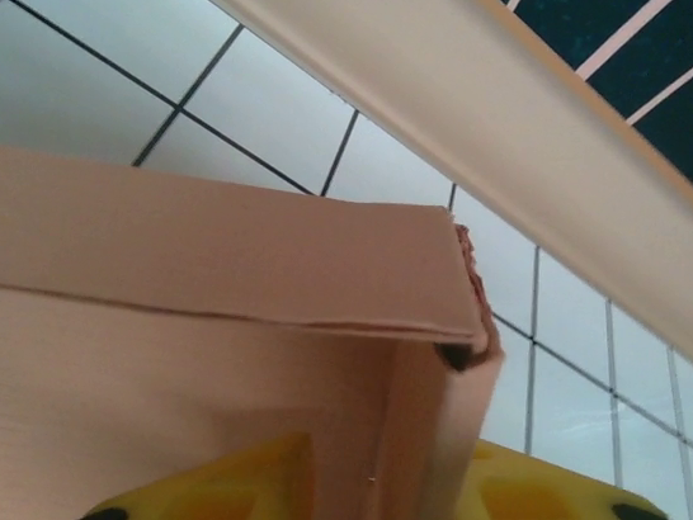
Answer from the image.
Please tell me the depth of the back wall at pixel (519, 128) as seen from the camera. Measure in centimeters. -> Maybe 39.6 cm.
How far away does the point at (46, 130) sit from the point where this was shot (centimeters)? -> 24.6 cm, roughly.
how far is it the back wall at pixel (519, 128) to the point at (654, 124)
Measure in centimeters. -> Straight line: 9.5 cm.
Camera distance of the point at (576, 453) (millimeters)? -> Approximately 360 mm.
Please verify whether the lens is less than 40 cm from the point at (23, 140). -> yes
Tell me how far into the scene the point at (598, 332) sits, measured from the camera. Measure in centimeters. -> 44.0 cm, roughly.
